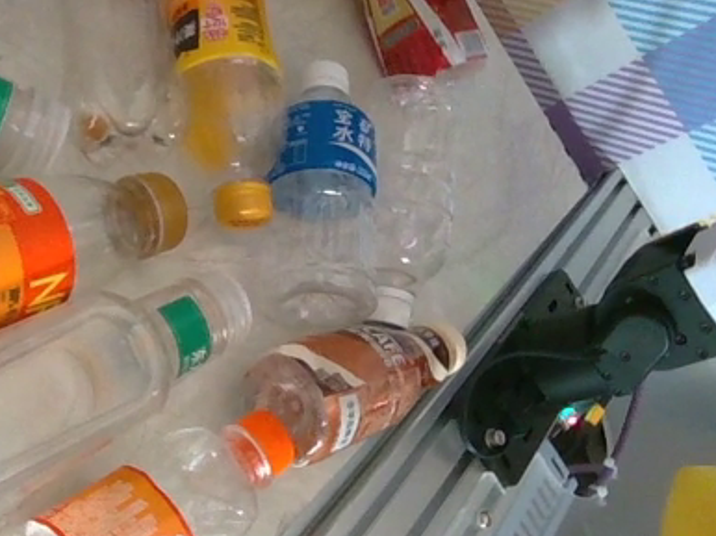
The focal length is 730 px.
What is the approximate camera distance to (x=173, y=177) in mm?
378

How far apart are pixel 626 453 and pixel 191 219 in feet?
1.362

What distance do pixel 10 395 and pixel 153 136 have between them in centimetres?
14.0

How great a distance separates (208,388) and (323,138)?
0.487ft

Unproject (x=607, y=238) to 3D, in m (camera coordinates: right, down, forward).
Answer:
(0.236, -0.029, 0.717)

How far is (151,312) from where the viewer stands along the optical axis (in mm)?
309

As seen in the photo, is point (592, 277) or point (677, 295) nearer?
point (677, 295)

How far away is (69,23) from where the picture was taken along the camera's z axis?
0.355 meters

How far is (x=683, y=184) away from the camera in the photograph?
76.1cm

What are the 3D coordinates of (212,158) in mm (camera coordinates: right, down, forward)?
(-78, -58, 381)

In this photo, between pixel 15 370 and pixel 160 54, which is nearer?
pixel 15 370

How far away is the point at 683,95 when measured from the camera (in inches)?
28.35

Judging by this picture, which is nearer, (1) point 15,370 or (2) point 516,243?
(1) point 15,370

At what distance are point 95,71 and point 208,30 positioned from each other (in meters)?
0.065

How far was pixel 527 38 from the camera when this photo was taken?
771 millimetres

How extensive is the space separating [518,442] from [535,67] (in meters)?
0.438

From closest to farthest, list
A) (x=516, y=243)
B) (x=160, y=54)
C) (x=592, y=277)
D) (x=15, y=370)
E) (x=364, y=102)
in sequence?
1. (x=15, y=370)
2. (x=160, y=54)
3. (x=364, y=102)
4. (x=516, y=243)
5. (x=592, y=277)

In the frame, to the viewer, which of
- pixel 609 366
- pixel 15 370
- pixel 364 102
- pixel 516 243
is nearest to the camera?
pixel 15 370

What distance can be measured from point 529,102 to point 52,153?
0.508m

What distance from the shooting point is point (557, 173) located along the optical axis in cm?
69.6

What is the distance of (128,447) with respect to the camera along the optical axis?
331mm

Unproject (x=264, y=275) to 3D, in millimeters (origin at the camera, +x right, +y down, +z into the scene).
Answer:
(-54, 4, 415)

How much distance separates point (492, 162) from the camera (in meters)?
0.625
